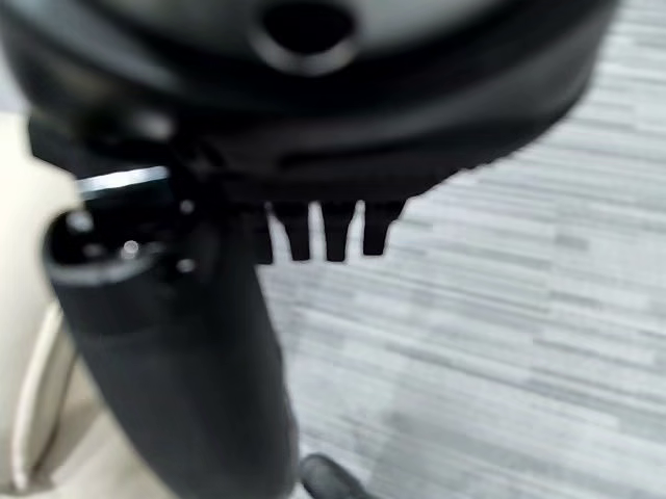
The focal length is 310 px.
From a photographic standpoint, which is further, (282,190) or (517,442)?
(517,442)

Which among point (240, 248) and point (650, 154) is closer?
point (240, 248)

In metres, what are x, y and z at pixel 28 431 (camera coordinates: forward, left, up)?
(0.219, 0.215, -0.122)

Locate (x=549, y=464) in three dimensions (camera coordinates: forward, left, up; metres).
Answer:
(0.515, -0.360, -0.337)

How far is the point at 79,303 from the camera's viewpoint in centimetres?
6.5

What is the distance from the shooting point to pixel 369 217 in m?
0.120

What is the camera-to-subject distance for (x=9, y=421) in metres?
0.210

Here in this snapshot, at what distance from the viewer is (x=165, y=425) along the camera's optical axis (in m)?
0.083

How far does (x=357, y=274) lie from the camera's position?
710 mm

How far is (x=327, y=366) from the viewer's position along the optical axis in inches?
25.32

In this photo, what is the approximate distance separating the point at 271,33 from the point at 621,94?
3.643ft

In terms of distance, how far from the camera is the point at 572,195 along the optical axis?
69.3cm

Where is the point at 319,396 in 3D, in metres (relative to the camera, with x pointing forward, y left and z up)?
(0.623, 0.024, -0.271)

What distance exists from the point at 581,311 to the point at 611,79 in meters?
0.646

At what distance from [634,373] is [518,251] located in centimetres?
28.3

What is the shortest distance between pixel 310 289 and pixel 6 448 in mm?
540

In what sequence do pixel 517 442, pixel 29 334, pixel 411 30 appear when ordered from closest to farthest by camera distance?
pixel 411 30 < pixel 29 334 < pixel 517 442

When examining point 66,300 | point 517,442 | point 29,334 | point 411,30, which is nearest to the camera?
point 411,30

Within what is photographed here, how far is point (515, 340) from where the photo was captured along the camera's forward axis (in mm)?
598

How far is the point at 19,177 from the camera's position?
220 mm

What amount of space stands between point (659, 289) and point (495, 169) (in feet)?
1.281

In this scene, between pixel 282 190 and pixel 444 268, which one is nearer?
pixel 282 190

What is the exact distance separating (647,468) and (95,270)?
772mm
